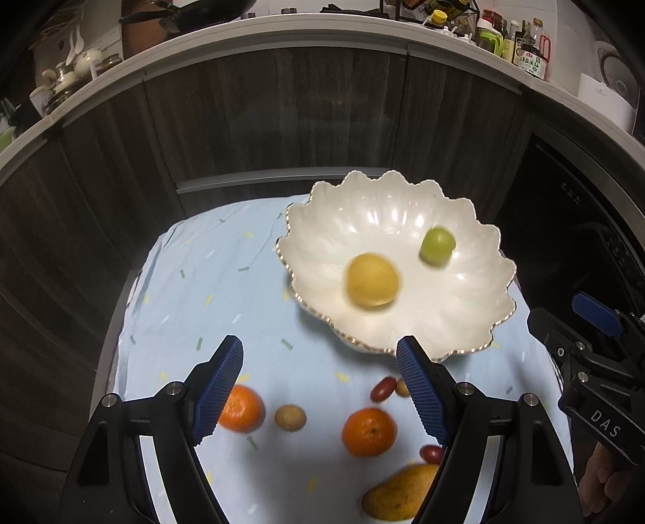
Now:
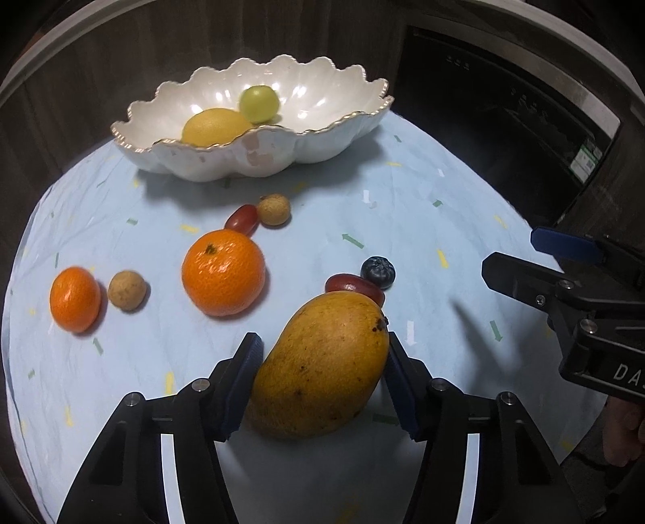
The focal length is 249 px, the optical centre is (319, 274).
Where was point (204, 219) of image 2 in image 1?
[354, 372]
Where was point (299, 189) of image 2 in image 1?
hidden
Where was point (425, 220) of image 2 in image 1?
hidden
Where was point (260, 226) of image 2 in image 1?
[394, 393]
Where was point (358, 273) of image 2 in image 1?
hidden
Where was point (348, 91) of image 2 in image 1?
[483, 254]
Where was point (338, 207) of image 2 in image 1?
hidden
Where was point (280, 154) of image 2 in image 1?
hidden
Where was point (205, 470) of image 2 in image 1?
on the gripper
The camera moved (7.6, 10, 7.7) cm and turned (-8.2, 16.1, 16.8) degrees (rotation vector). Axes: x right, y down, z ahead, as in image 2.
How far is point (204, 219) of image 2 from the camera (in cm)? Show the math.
In image 1: (354, 372)
Lens distortion: too large to triangulate
Depth by eye ≈ 16.9 cm
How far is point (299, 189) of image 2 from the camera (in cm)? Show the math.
In image 1: hidden, so can't triangulate
Depth by eye ≈ 18.9 cm
